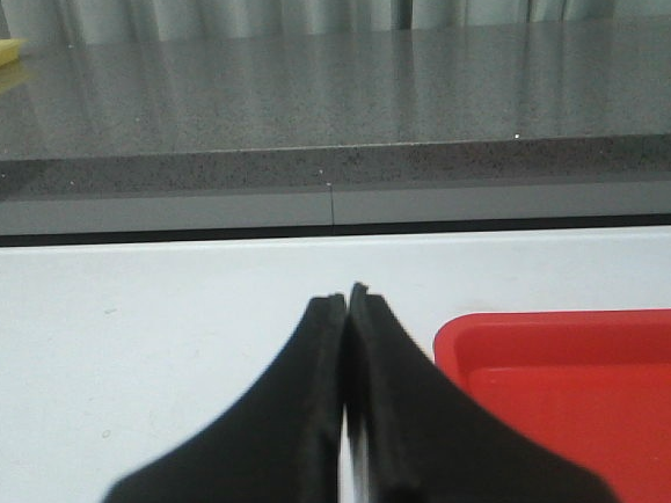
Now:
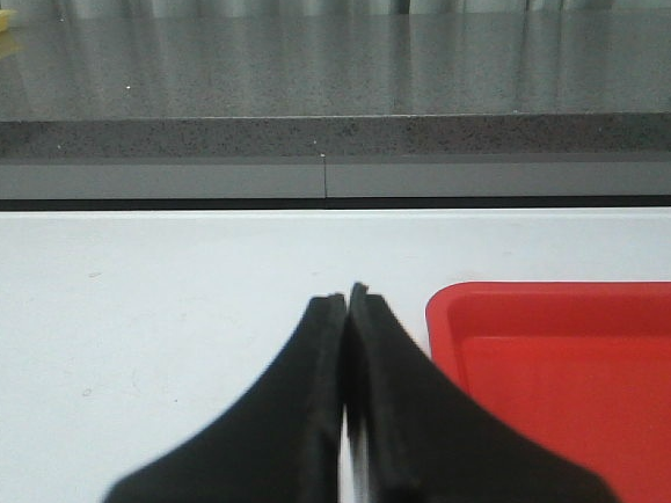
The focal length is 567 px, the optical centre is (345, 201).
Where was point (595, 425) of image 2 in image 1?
[601, 459]
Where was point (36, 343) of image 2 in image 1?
[56, 384]
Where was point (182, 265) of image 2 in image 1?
[195, 299]
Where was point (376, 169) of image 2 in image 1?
[381, 196]
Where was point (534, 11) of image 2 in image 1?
[536, 22]
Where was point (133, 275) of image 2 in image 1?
[148, 310]
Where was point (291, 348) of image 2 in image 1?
on the gripper
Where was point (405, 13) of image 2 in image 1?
[407, 28]
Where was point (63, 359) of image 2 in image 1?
[82, 400]
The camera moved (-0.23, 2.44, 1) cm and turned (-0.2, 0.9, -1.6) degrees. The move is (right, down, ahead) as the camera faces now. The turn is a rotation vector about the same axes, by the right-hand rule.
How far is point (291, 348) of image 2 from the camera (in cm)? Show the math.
Same point in image 1: it moves with the camera, so can't triangulate
Depth by eye ≈ 9.8 cm
